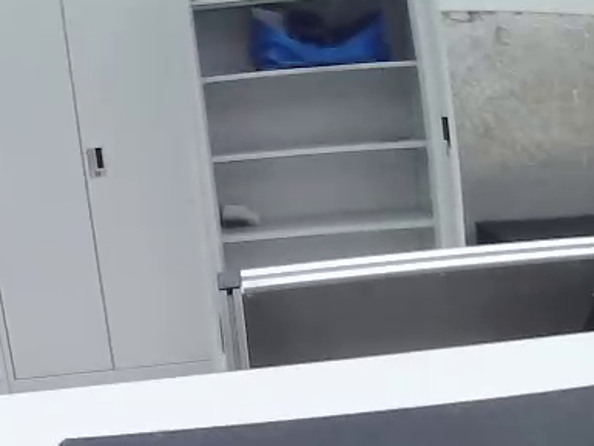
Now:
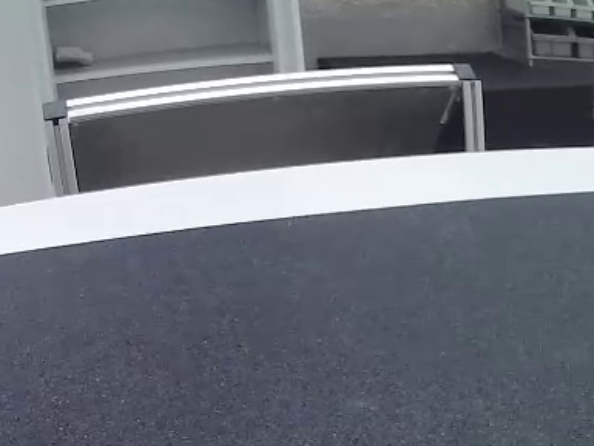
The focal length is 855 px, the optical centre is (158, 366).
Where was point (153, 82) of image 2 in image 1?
[317, 245]
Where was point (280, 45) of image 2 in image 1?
[440, 209]
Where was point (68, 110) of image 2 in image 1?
[242, 280]
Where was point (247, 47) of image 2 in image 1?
[409, 210]
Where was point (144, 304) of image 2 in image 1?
out of view
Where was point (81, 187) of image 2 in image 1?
[252, 357]
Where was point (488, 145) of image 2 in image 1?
out of view
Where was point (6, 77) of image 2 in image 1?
[172, 233]
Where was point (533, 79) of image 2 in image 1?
out of view
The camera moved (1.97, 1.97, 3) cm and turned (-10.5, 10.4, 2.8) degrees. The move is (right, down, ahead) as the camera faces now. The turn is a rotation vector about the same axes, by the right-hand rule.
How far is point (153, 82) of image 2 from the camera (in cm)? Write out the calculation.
Same point in image 1: (317, 245)
Lens distortion: too large to triangulate
Estimated depth ~ 342.0 cm
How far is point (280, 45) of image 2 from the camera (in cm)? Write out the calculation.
Same point in image 1: (440, 209)
Lens distortion: too large to triangulate
Estimated depth ~ 319.4 cm
